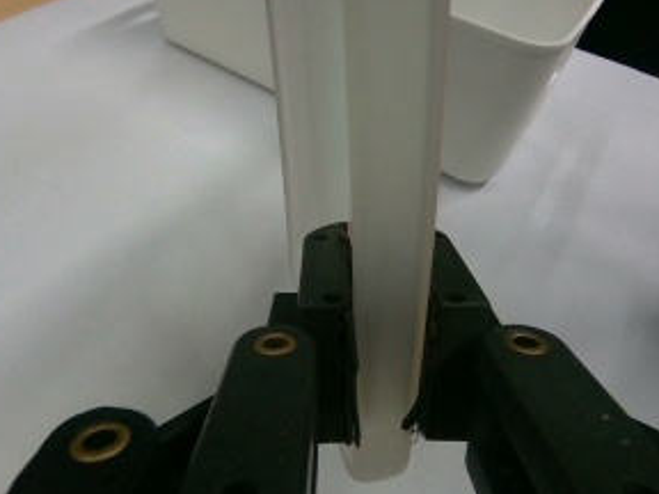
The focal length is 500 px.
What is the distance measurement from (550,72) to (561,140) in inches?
4.45

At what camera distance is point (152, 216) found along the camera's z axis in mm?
259

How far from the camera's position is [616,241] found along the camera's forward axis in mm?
285

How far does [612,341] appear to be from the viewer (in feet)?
0.784

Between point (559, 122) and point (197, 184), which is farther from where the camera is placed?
point (559, 122)

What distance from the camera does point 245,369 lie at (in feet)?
0.222

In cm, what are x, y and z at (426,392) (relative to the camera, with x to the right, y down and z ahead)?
(1.6, 2.3, 8.0)

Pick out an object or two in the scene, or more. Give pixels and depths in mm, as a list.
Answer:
- case (390,190): 66 mm

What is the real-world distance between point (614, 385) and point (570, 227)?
9.7cm

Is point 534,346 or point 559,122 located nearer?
point 534,346

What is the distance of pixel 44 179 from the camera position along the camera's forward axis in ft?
0.880

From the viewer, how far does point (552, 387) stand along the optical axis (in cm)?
6.3

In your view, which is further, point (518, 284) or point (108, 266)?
point (518, 284)

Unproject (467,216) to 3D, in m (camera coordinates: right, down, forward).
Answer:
(0.079, -0.018, 0.284)

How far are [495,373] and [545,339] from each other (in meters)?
0.012

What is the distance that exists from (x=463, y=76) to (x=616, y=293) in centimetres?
13.8

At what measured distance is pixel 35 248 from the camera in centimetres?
23.9

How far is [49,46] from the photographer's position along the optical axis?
1.156ft
